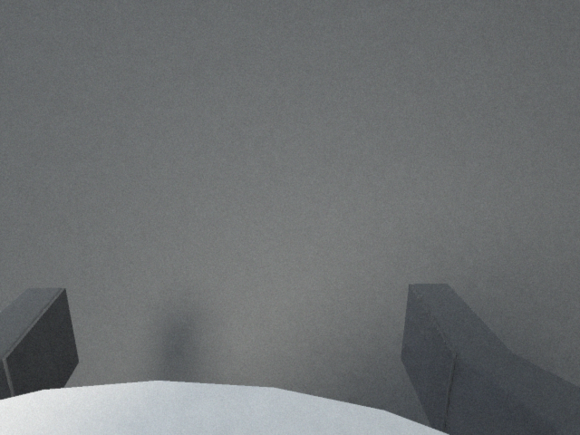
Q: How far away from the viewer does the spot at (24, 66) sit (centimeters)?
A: 22.9
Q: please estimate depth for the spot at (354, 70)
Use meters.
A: 0.187
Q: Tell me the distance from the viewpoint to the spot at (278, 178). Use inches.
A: 7.0
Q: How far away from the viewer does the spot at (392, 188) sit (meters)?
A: 0.166
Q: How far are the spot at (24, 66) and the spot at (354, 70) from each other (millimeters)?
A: 171
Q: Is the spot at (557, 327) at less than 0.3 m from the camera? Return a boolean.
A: True
